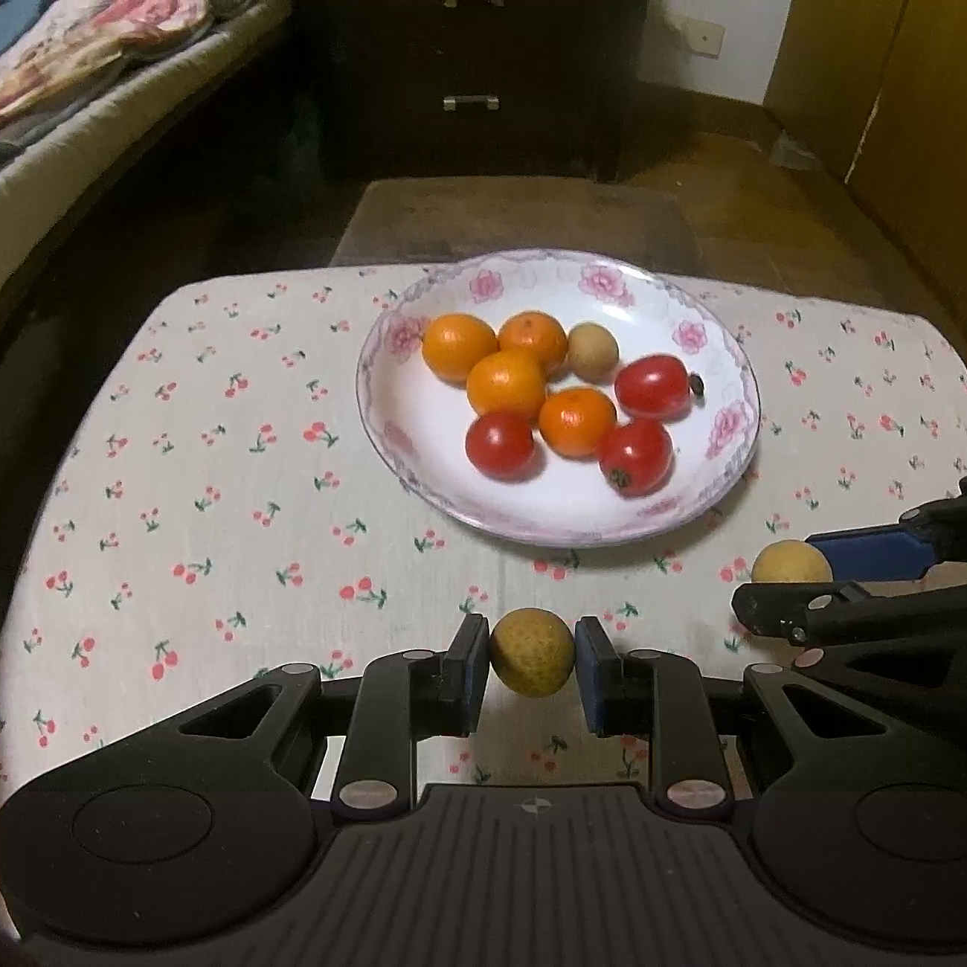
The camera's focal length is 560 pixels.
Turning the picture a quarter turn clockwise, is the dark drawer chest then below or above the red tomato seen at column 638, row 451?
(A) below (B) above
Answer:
B
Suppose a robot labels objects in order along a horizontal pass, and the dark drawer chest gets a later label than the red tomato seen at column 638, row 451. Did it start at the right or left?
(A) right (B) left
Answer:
A
